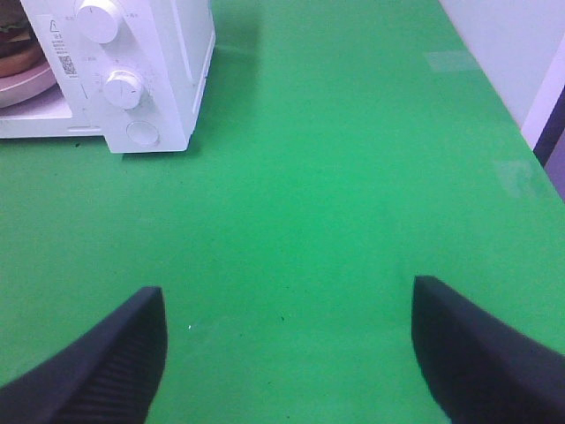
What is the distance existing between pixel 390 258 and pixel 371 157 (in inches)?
5.77

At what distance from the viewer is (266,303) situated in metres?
0.40

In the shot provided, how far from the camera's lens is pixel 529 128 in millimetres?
557

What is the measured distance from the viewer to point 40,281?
1.416 ft

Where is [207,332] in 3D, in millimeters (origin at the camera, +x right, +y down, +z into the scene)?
(-66, 120, 388)

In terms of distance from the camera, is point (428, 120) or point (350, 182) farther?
point (428, 120)

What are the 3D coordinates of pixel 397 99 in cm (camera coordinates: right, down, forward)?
(15.8, -13.3, 61.0)

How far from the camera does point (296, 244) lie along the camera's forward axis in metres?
0.45

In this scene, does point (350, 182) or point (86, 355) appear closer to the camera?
point (86, 355)

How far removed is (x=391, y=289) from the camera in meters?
0.41

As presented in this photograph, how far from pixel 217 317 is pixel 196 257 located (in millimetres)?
71

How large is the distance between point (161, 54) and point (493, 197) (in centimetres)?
37.7

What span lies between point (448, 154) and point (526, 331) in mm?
226

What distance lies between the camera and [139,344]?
9.7 centimetres

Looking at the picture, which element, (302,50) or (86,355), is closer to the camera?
(86,355)

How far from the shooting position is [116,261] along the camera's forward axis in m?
0.44

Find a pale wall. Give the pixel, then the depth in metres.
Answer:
(512, 53), 0.574 metres

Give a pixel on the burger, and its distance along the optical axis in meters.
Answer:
[13, 42], 0.536 meters

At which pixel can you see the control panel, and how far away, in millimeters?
(133, 79), 448 millimeters

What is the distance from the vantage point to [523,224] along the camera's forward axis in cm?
45.4
